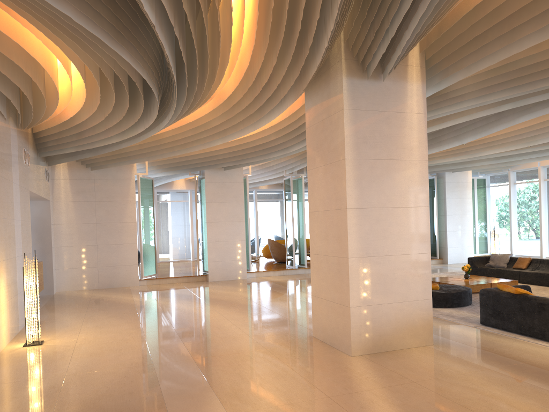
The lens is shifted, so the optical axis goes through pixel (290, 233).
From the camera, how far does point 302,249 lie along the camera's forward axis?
16.7 meters

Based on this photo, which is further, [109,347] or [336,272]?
[109,347]

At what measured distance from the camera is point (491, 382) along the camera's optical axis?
4906 millimetres

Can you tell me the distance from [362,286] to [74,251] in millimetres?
10662

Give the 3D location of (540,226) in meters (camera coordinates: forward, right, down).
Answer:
(17.11, 8.99, -0.26)

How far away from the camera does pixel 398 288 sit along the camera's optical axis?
246 inches

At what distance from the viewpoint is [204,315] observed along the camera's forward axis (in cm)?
921

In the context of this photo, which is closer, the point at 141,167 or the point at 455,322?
the point at 455,322

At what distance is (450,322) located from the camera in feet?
25.8

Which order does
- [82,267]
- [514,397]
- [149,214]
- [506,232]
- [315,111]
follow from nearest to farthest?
[514,397]
[315,111]
[82,267]
[149,214]
[506,232]

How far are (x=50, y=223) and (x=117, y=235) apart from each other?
1.87 m

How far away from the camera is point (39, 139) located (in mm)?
10767

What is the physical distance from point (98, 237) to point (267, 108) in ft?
27.8

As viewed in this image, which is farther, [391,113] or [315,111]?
[315,111]

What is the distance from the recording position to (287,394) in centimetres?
475

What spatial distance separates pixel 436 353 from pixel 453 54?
3783 mm

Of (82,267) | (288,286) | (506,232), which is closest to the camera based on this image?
(288,286)

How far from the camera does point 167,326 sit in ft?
27.2

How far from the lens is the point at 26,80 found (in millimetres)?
7103

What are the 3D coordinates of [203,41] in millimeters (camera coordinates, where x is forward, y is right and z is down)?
(6812, -1246, -2755)

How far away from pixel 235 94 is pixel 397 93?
3146mm

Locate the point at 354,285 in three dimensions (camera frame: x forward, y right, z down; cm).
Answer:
(603, 81, 66)

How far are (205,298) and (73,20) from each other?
7919 mm
